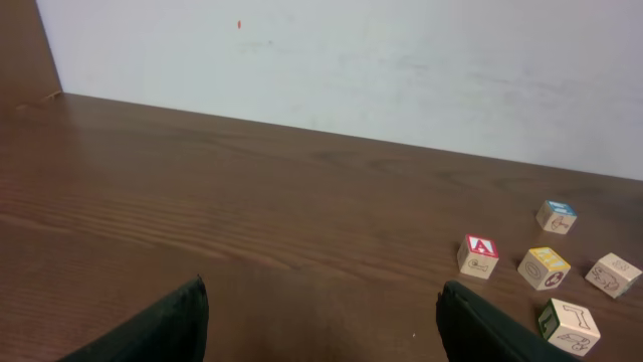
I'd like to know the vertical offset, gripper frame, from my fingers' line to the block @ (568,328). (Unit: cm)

down 15 cm

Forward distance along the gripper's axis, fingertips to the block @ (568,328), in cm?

11 cm

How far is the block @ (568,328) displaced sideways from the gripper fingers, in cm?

right 20 cm

